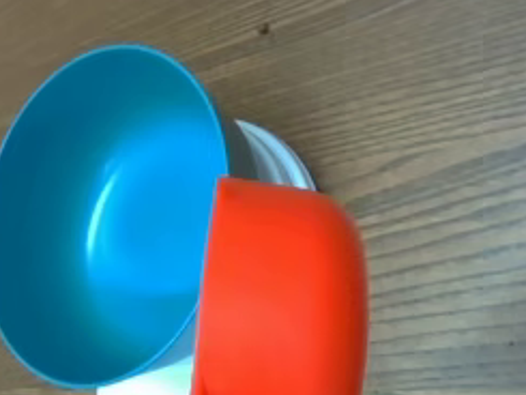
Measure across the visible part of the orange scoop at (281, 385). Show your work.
Real size ≈ 2.7 cm
Edge pixels: (193, 376), (360, 394)
Size in the image = √((360 − 193)² + (394 − 376)²) = 168 px
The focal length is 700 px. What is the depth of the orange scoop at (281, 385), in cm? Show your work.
Distance from the camera = focal length × real size / size in the image = 700 × 2.7 / 168 = 11.3 cm
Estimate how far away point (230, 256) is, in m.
0.11
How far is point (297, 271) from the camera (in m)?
0.11
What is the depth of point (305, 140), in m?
0.39
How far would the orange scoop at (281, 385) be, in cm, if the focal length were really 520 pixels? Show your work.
Distance from the camera = focal length × real size / size in the image = 520 × 2.7 / 168 = 8.4 cm
